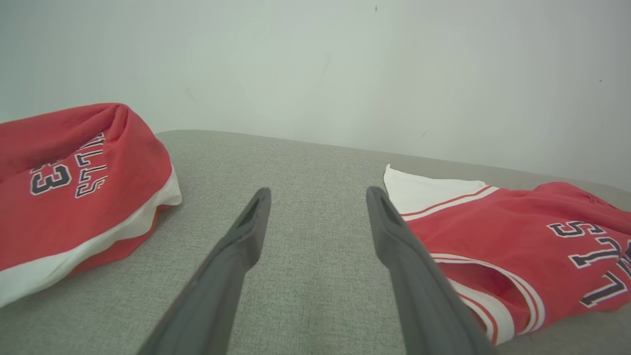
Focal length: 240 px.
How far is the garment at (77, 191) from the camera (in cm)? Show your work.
True size ≈ 12.9 cm
Opposite edges: (59, 110), (94, 266)
Size in the image = √((94 - 59)² + (266 - 110)²) = 160 px
Distance = focal length · true size / size in the image = 240 · 12.9 / 160 = 19.4 cm
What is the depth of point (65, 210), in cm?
17.0
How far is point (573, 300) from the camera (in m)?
0.16
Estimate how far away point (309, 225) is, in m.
0.25
